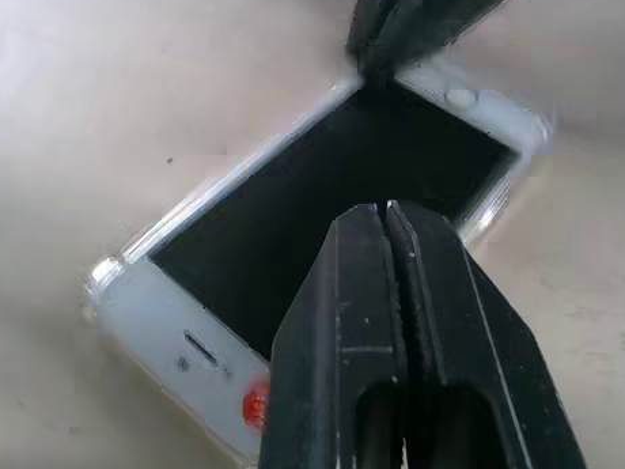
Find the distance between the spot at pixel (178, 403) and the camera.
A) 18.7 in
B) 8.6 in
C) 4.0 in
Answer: C
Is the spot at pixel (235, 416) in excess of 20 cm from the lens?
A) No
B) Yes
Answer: A
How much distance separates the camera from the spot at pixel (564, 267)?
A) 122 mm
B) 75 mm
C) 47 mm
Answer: A
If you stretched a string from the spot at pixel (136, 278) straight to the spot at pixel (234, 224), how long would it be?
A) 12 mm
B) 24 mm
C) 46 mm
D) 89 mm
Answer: B
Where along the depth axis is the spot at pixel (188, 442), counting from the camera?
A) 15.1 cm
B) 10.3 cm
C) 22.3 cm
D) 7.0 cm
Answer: B
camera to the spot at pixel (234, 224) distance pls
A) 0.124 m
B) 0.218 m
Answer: A
